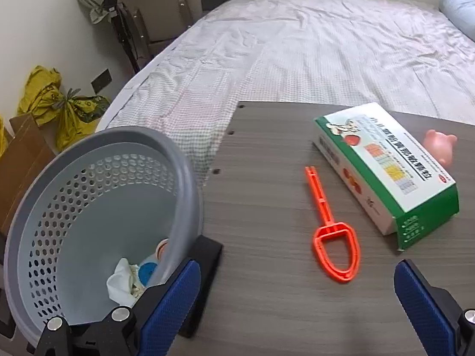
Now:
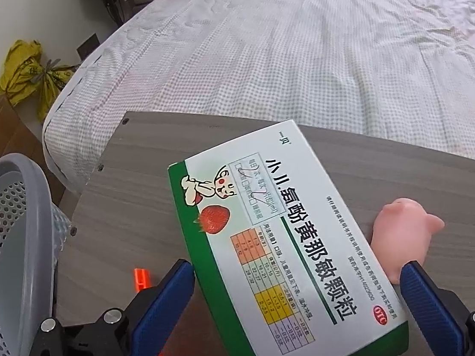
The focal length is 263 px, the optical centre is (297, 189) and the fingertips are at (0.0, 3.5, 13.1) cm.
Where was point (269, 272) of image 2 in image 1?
[388, 160]
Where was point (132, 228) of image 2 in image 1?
[276, 161]
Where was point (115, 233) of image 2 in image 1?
[262, 165]
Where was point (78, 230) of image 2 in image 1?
[221, 170]
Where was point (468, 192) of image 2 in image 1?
[466, 138]
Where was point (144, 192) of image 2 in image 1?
[279, 142]
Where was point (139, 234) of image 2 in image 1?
[283, 163]
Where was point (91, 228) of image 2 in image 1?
[233, 166]
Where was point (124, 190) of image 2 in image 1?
[260, 142]
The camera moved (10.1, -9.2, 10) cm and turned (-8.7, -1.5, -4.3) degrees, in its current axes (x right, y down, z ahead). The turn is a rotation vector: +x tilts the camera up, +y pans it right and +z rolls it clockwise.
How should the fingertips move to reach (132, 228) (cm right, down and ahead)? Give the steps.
Same point in image 1: (276, 161)
Lens distortion: too large to triangulate
Estimated depth ~ 14.8 cm
Right of the camera ~ -11.0 cm
Down from the camera ~ 2.6 cm
Offset = (right, down, depth) - fingertips = (-11.0, 2.6, 14.8) - (0.0, 3.5, 13.1) = (-11.0, -0.9, 1.7) cm
Between the fingers? no
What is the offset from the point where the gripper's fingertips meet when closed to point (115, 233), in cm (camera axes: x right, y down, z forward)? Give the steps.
Same point in image 1: (262, 165)
Lens distortion: too large to triangulate
Estimated depth ~ 14.6 cm
Right of the camera ~ -12.5 cm
Down from the camera ~ 3.0 cm
Offset = (right, down, depth) - fingertips = (-12.5, 3.0, 14.6) - (0.0, 3.5, 13.1) = (-12.5, -0.5, 1.5) cm
Between the fingers? no
